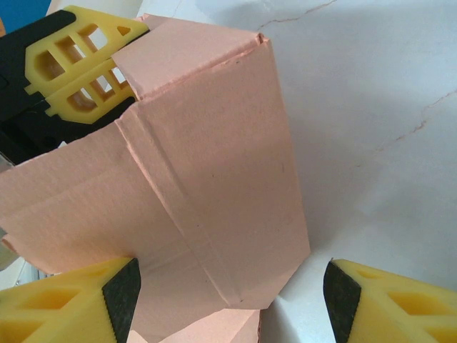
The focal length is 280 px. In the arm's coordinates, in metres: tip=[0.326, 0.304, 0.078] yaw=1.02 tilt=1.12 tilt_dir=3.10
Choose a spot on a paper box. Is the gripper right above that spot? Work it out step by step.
Paper box: pixel (184, 186)
Going straight down, the gripper lands at: (325, 281)
Gap right in the picture ≈ 0.005 m (measured parallel to the ground, though from here the point appears left of the landing spot)
Gap up in the picture ≈ 0.022 m
Picture right, in the arm's axes = (cos(yaw), sin(yaw)) = (cos(1.02), sin(1.02)) = (0.523, 0.852)
Picture up, in the arm's axes = (-sin(yaw), cos(yaw)) = (-0.852, 0.523)
Move = gap right · picture right + gap up · picture up = 0.005 · (0.523, 0.852) + 0.022 · (-0.852, 0.523) = (-0.016, 0.016) m
Goal = tip + move = (0.326, 0.304) + (-0.016, 0.016) = (0.310, 0.320) m
Length of the move = √((-0.016)² + 0.016²) = 0.023 m
Lined up (within 0.02 m)? 0.023 ≥ 0.02, so no
